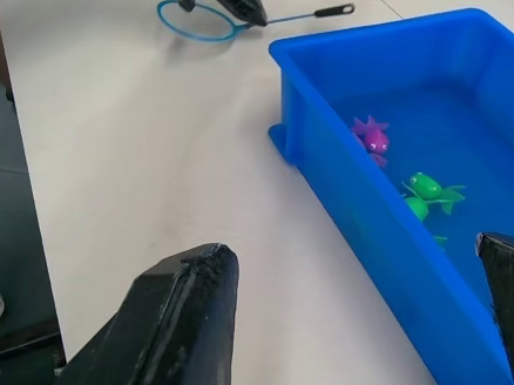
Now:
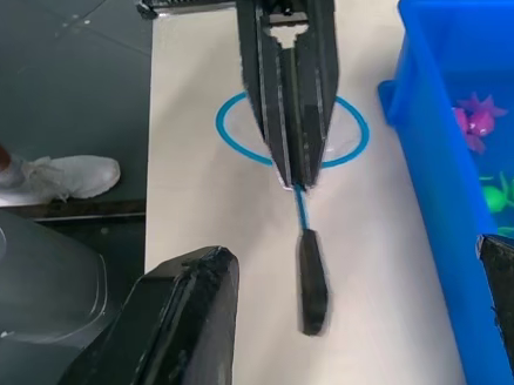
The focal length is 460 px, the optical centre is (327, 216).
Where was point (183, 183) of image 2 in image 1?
[93, 271]
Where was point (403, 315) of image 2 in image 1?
[356, 335]
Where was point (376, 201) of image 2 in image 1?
[297, 236]
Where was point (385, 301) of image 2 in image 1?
[335, 327]
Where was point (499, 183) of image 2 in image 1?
[408, 191]
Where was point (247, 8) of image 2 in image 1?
moved
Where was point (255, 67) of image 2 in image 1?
moved
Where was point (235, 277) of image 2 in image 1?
on the gripper
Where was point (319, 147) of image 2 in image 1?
moved
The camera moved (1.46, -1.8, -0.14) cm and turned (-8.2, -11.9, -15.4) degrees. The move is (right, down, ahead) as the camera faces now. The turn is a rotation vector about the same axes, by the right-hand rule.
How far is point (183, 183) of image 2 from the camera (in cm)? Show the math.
Match in image 1: (93, 271)
Lens distortion: small
Without the rotation = (93, 271) rotated by (8.2, 11.9, 15.4) degrees = (205, 157)
Shift in y = 157 - 183 = -26 px
Pixels from centre = 157 - 216 = -59 px
Depth = (focal length * move down - pixels from centre * move ahead) / shift = (460 * (-1.8) - (-59) * (-0.14)) / (-26) = (-828 - 8.26) / (-26) = -836.26 / (-26) = 32.2 cm
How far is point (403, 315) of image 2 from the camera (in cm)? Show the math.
Match in image 1: (356, 335)
Lens distortion: small
Without the rotation = (356, 335) rotated by (8.2, 11.9, 15.4) degrees = (427, 286)
Shift in y = 286 - 315 = -29 px
Pixels from centre = 286 - 216 = 70 px
Depth = (focal length * move down - pixels from centre * move ahead) / shift = (460 * (-1.8) - 70 * (-0.14)) / (-29) = (-828 - (-9.8)) / (-29) = -818.2 / (-29) = 28.2 cm
